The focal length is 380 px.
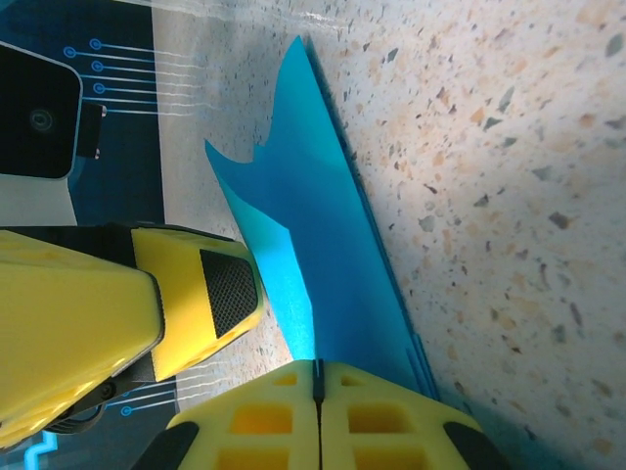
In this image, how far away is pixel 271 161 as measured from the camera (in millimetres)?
138

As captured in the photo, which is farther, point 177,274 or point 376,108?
point 177,274

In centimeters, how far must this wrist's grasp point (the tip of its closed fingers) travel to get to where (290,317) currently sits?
3.4

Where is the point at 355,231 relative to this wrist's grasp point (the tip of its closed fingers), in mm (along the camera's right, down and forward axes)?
(9, -37, 7)

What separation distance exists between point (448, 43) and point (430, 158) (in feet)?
0.070

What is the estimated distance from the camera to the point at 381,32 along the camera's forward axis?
89 mm

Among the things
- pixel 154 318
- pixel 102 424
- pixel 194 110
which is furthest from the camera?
pixel 102 424

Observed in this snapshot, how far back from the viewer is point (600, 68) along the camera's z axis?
4.9 centimetres

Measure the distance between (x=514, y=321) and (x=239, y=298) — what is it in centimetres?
8.0

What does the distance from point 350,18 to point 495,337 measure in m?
0.085

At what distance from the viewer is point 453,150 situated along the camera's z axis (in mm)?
72

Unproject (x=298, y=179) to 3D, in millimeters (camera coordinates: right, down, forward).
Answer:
(-5, -19, 122)

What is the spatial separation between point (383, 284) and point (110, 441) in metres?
0.772

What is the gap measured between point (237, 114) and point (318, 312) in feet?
0.444

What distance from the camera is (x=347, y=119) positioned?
10.5cm

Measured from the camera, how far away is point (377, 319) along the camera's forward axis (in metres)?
0.094

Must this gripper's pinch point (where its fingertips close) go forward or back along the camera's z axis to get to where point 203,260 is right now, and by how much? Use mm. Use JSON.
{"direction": "forward", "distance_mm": 32}

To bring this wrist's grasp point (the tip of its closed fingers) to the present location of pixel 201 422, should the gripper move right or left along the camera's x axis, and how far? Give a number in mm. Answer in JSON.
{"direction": "left", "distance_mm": 20}

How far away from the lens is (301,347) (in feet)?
0.403

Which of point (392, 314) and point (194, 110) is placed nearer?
point (392, 314)

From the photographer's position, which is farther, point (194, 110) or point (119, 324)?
point (194, 110)

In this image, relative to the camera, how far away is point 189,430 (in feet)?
0.199

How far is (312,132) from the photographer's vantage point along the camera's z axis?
0.116 meters

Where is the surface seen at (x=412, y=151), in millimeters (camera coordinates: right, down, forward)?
(21, -19, 82)

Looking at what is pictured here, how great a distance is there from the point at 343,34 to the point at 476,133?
5.6 centimetres

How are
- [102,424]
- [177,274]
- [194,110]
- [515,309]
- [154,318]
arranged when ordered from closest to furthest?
[515,309] < [154,318] < [177,274] < [194,110] < [102,424]

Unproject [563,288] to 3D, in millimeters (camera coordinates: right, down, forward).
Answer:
(36, 7, 55)
